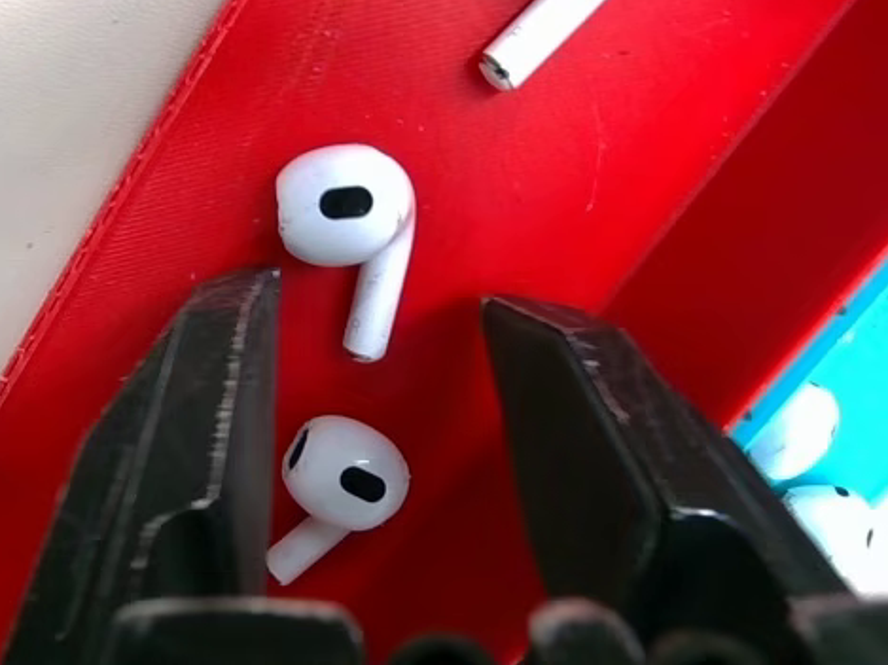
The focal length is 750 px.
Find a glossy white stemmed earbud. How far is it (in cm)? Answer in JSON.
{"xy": [345, 196], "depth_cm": 9.0}
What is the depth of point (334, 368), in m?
0.106
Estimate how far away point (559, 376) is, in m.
0.084
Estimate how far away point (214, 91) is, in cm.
9.3
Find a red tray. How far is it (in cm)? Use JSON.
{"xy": [601, 190], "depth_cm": 10.5}
